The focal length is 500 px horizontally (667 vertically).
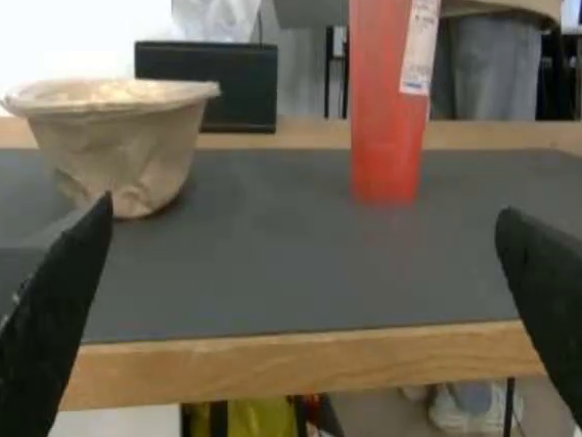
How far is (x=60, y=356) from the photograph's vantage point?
99 mm

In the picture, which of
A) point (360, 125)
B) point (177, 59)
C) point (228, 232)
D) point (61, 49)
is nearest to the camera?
point (228, 232)

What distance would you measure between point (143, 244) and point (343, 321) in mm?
148

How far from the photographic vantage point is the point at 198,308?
260 mm

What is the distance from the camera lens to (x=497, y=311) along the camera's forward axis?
27.0 cm

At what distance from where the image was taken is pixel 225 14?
2.303 ft

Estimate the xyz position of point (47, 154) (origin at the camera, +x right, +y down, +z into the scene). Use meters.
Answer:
(-0.161, -0.032, 0.316)

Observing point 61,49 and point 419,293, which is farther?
point 61,49

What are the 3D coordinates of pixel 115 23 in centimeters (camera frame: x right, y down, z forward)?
(-28.7, -23.9, 79.0)

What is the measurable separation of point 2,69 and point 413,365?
77.3 cm

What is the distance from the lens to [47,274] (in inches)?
3.68

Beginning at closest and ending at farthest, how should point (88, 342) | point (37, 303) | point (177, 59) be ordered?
1. point (37, 303)
2. point (88, 342)
3. point (177, 59)

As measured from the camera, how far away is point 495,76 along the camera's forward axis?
1.253 metres

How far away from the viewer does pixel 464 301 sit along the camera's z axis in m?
0.279

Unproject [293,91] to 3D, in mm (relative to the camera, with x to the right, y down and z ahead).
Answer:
(6, -542, 2832)

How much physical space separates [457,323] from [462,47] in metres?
1.145

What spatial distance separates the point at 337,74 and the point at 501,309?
2.624 meters

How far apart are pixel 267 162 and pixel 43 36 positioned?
0.467m

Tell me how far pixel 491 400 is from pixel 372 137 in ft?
4.366

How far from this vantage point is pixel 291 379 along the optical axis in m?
0.243

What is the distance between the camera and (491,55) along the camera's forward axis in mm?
1243

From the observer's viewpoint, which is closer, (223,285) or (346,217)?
(223,285)

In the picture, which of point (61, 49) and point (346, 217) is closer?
point (346, 217)
